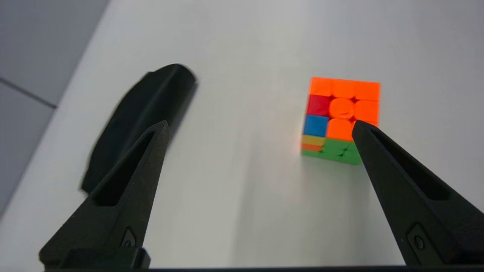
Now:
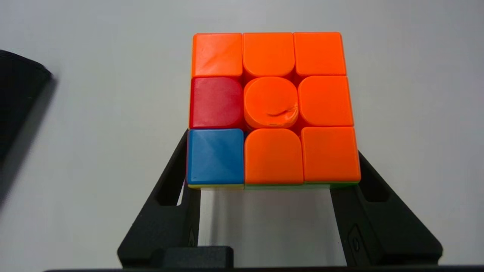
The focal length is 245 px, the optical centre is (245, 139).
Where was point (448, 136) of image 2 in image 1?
[463, 137]
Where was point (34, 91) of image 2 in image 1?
[186, 90]
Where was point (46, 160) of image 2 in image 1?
[188, 131]
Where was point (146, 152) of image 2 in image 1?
[251, 131]
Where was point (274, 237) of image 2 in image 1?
[332, 190]
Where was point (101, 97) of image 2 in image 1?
[223, 96]
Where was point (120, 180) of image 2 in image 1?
[234, 147]
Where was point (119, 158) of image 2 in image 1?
[233, 134]
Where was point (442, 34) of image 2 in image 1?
[465, 67]
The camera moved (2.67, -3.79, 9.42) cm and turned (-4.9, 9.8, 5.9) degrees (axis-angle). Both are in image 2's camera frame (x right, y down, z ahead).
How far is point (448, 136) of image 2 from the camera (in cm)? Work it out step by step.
Same point in image 1: (463, 137)
Lens distortion: small
With the camera's turn undone = (463, 137) rotated by (4.9, -9.8, -5.9) degrees = (396, 100)
Shift in x = 396 - 448 = -52 px
Pixels from centre = 396 - 245 = 151 px
Depth = (focal length * move right - pixels from centre * move ahead) / shift = (245 * 2.67 - 151 * 9.42) / (-52) = (654.15 - 1422.42) / (-52) = -768.27 / (-52) = 14.8 cm
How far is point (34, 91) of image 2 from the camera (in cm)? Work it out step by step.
Same point in image 1: (186, 90)
Lens distortion: small
With the camera's turn undone = (186, 90) rotated by (4.9, -9.8, -5.9) degrees = (131, 73)
Shift in x = 131 - 34 = 97 px
Pixels from centre = 131 - 245 = -114 px
Depth = (focal length * move right - pixels from centre * move ahead) / shift = (245 * 2.67 - (-114) * 9.42) / 97 = (654.15 - (-1073.88)) / 97 = 1728.03 / 97 = 17.8 cm
